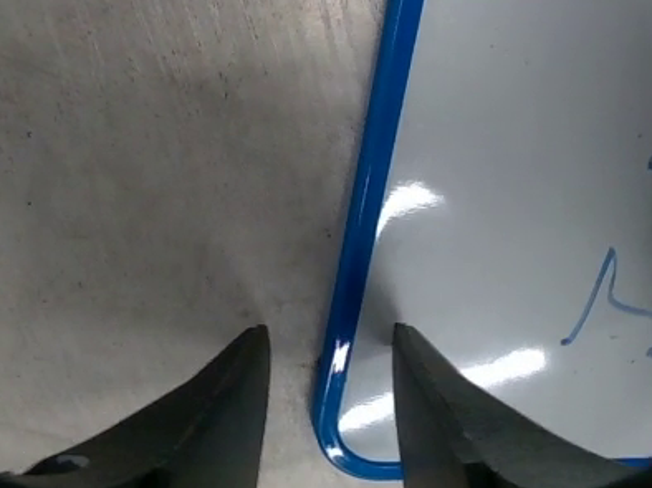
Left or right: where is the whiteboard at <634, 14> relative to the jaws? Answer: right
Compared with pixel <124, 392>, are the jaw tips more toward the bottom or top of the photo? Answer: top
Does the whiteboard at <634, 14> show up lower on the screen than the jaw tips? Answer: no
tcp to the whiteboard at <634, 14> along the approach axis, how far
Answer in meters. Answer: 0.05
